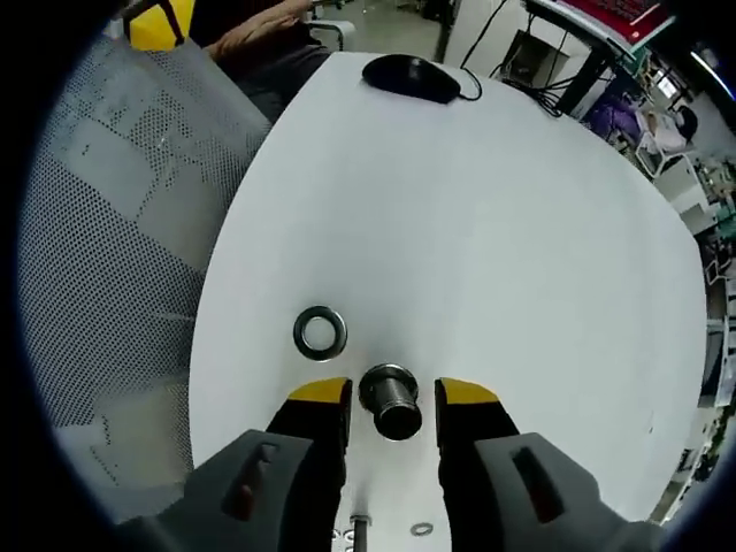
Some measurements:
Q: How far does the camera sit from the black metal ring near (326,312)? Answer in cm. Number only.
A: 15.7
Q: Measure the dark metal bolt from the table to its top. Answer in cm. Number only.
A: 6.8
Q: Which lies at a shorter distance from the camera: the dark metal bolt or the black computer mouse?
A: dark metal bolt
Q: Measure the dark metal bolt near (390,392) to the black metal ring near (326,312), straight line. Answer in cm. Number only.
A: 7.4
